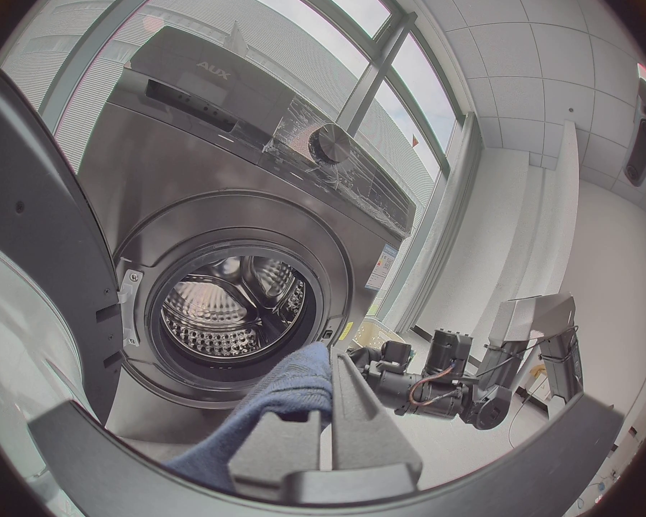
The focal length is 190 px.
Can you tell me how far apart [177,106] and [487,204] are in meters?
2.639

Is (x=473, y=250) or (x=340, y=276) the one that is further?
(x=473, y=250)

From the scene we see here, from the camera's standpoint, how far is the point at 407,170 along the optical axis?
4.684ft

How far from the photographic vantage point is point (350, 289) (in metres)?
0.400

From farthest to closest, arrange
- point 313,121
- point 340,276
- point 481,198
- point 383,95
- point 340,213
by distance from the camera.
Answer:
1. point 481,198
2. point 383,95
3. point 340,276
4. point 340,213
5. point 313,121

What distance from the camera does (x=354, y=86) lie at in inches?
38.34

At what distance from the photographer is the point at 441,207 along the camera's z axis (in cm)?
161.8

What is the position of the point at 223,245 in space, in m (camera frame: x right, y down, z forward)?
(-0.132, -0.016, 0.230)

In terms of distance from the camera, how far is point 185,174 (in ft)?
0.565

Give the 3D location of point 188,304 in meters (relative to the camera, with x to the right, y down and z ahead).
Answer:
(-0.398, 0.140, 0.473)

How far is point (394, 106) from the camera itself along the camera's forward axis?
3.555 feet

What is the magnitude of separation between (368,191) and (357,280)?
187 millimetres

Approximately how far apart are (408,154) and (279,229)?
157.6cm

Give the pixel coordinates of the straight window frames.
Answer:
(376,78)

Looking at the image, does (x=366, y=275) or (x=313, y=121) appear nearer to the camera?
(x=313, y=121)

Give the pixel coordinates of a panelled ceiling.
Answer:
[553,42]

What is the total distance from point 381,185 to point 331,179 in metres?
0.121

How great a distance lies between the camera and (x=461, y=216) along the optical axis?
179.5 centimetres

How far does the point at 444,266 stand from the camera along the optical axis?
1.953 m
